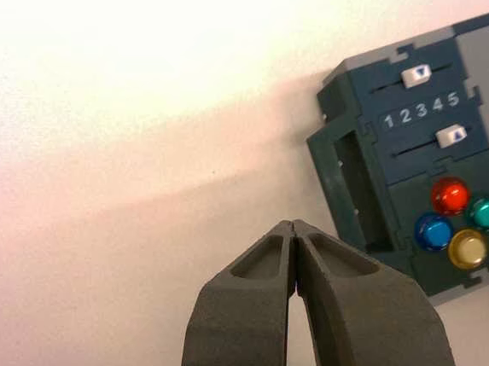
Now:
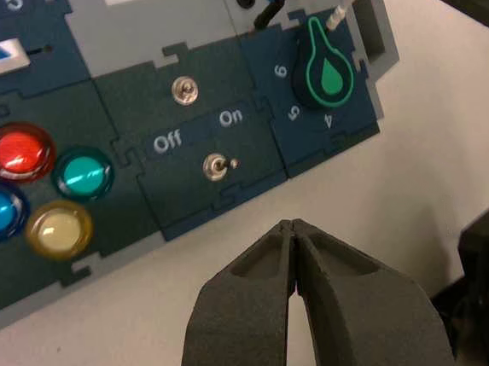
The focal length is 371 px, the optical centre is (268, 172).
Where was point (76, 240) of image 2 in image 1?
[479, 257]
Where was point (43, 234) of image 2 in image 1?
[460, 250]
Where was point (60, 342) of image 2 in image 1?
hidden
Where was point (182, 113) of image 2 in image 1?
out of view
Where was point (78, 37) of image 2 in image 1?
[485, 120]
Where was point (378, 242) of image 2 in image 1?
out of view
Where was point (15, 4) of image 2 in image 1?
[454, 102]
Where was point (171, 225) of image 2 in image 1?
out of view
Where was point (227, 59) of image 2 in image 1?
out of view
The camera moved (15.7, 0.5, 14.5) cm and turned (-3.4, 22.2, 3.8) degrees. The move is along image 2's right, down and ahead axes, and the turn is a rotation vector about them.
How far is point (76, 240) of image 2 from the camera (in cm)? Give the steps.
In image 1: (479, 257)
Lens distortion: small
With the camera's turn undone = (479, 257) rotated by (3.4, -22.2, -3.8) degrees = (319, 217)
Shift in x = 319 - 76 = 243 px
Pixels from centre = 319 - 268 = 51 px
Depth = (focal length * move right - pixels from centre * move ahead) / shift = (371 * 15.7 - 51 * 14.5) / 243 = (5824.7 - 739.5) / 243 = 5085.2 / 243 = 20.9 cm
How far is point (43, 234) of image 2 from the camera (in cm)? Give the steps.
In image 1: (460, 250)
Lens distortion: small
With the camera's turn undone = (460, 250) rotated by (3.4, -22.2, -3.8) degrees = (304, 213)
Shift in x = 304 - 43 = 261 px
Pixels from centre = 304 - 268 = 36 px
Depth = (focal length * move right - pixels from centre * move ahead) / shift = (371 * 15.7 - 36 * 14.5) / 261 = (5824.7 - 522) / 261 = 5302.7 / 261 = 20.3 cm
